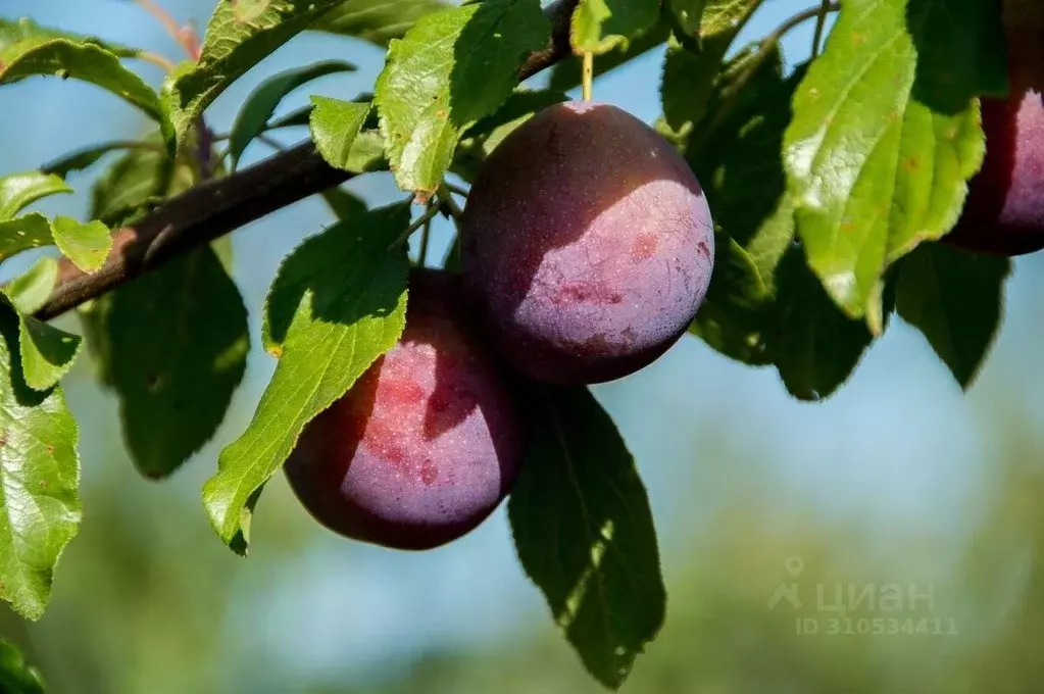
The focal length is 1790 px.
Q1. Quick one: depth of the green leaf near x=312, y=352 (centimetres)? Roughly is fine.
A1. 29 centimetres

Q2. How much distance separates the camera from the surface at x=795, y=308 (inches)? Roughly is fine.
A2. 14 inches

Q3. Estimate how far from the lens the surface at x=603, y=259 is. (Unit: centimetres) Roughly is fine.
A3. 29 centimetres

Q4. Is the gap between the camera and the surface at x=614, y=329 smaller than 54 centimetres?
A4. yes

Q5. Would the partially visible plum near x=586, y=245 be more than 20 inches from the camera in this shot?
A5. no

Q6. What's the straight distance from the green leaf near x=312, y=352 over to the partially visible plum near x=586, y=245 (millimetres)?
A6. 48 millimetres

